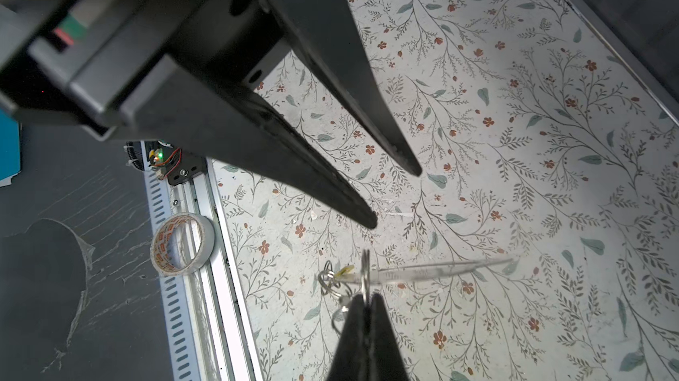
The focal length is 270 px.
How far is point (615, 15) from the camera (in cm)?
47.0
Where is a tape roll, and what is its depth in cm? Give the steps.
Location: (208, 241)
Endpoints: (151, 245), (215, 242)
Size in the image = √((215 - 151)² + (245 - 242)²) = 64 px
True size ≈ 9.9 cm
Distance = focal length × true size / size in the image = 270 × 9.9 / 64 = 41.8 cm
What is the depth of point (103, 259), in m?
0.466
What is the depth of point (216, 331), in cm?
41.0
